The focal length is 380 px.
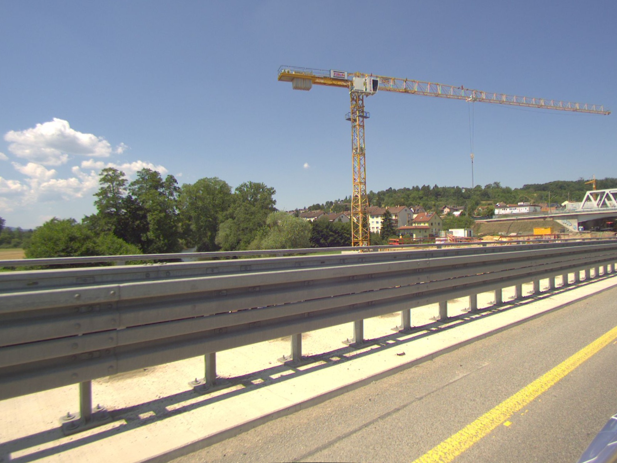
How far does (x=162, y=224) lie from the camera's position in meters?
66.7

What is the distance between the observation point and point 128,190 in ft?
224

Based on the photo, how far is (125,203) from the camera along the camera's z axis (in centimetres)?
6471

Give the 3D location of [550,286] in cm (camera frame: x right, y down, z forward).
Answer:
(593, 128, 930)

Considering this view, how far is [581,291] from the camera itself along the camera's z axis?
28.3 feet

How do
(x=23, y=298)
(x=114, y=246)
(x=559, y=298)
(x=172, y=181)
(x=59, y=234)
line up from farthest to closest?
(x=172, y=181), (x=114, y=246), (x=59, y=234), (x=23, y=298), (x=559, y=298)

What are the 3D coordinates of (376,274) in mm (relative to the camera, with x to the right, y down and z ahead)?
(836, 507, 4700)

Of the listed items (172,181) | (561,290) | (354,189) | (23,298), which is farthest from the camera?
(172,181)

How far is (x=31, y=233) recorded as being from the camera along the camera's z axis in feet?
112

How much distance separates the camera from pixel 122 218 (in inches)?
2546

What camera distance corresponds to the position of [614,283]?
9.94 m

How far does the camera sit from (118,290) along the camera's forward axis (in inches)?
1214

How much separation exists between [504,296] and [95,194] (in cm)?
7081

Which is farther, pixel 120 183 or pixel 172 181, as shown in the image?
pixel 172 181

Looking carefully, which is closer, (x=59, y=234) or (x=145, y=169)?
(x=59, y=234)

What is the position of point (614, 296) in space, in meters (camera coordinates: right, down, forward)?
(6.85, 1.40, 8.44)

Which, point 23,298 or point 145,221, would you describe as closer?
point 23,298

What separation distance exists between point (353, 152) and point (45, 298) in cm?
4635

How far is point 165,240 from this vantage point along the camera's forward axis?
65082 mm

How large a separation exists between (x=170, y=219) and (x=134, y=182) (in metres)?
9.29

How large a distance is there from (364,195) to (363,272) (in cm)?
5801

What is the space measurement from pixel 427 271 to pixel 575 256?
6.40 metres

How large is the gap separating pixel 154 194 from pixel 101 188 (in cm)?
864
